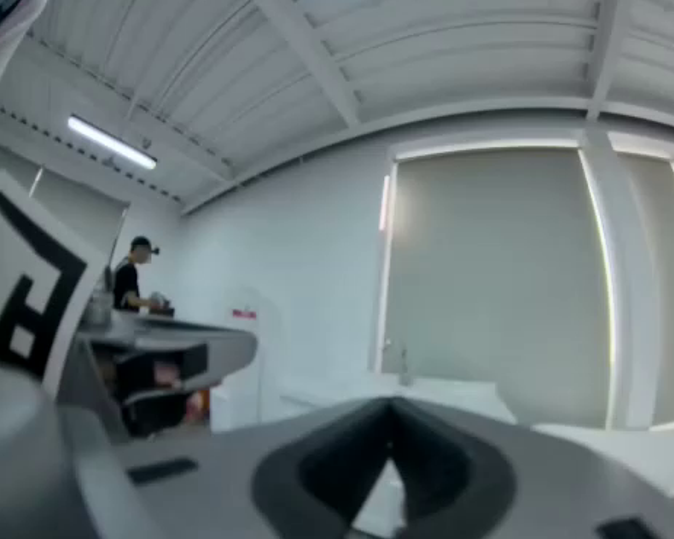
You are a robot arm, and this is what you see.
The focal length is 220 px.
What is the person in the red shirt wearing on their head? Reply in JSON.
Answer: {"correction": "The person's shirt is black, not red.", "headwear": "dark cap"}
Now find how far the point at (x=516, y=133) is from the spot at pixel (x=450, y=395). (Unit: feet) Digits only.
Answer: 6.1
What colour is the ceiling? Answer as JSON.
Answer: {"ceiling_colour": "white"}
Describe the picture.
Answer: A wide-angle view from a gripper shows a white room with beams overhead, large covered windows, and a person standing on the left, with blurry grey gripper parts in the foreground.
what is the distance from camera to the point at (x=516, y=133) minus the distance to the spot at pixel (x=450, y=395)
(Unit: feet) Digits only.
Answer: 1.0
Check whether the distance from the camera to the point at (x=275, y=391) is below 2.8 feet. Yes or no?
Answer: no
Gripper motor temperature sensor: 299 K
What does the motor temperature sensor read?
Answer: The gripper motor temperature sensor reads 299 K.
